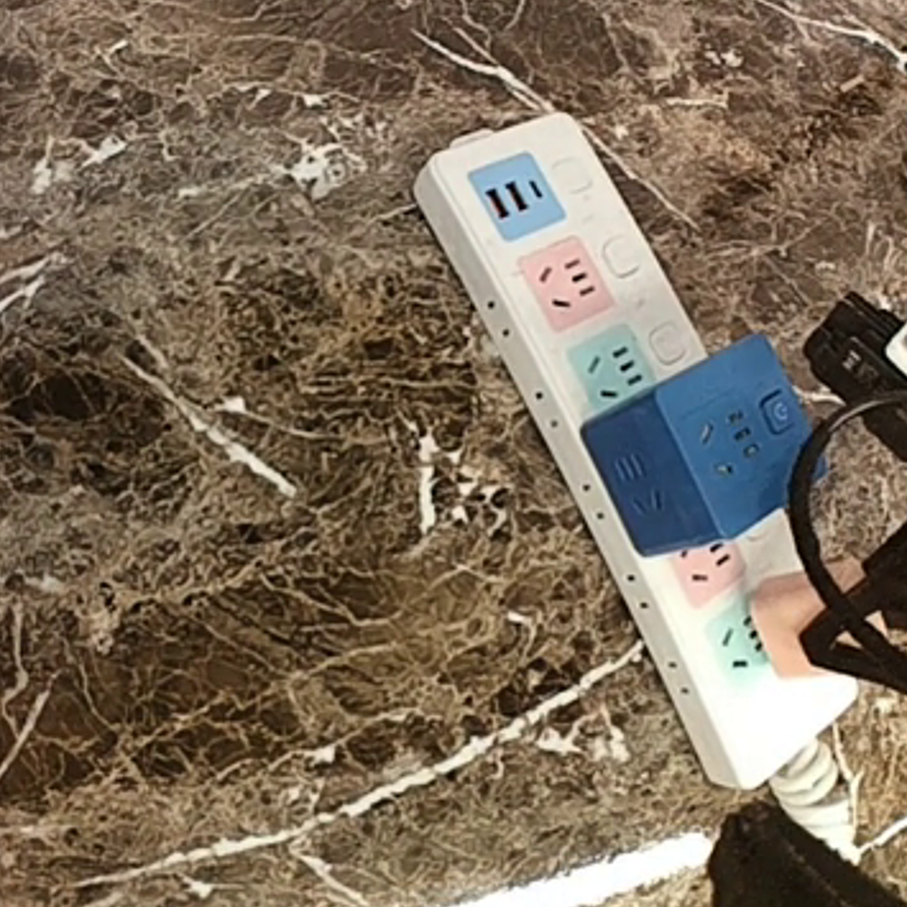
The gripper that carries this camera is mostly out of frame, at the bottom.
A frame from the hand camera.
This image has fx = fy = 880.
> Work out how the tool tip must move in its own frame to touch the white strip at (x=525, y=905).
right: 2.9in, down: 9.0in, forward: 5.7in
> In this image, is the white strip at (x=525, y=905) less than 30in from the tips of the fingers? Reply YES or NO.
YES
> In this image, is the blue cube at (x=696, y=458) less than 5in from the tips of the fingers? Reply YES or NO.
NO
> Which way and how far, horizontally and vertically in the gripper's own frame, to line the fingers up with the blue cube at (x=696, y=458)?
right: 4.5in, down: 1.6in
